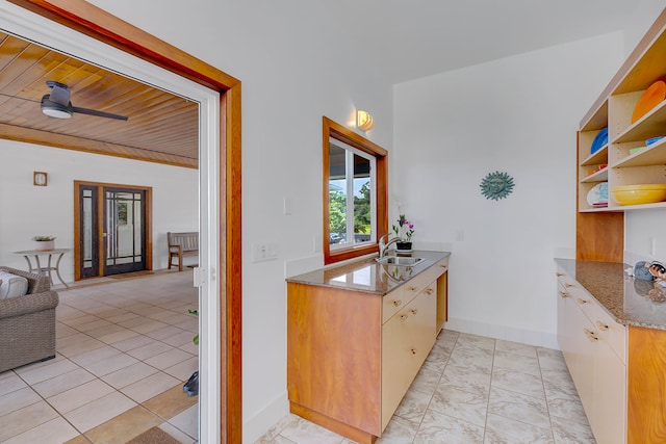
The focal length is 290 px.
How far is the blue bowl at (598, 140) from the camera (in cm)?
242.6
